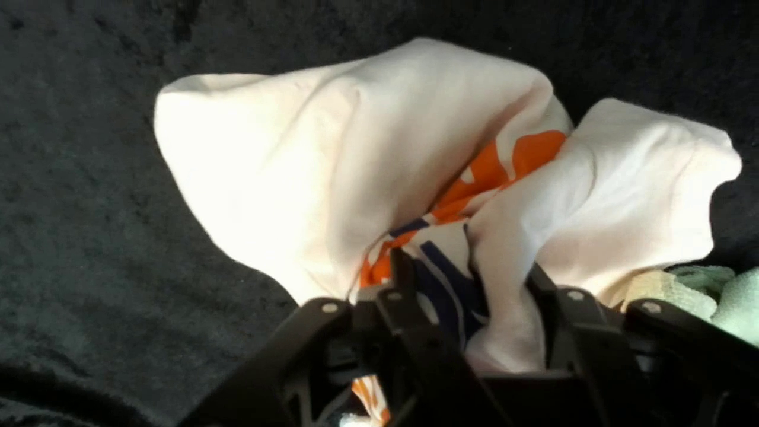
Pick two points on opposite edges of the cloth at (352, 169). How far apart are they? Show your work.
Actual span ≈ 19.7 cm
Opposite edges: (156, 104), (651, 268)
Span in the image = √((651 − 156)² + (268 − 104)²) = 521 px
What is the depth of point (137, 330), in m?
0.23
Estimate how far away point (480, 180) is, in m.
0.16
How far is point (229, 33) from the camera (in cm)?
16.5
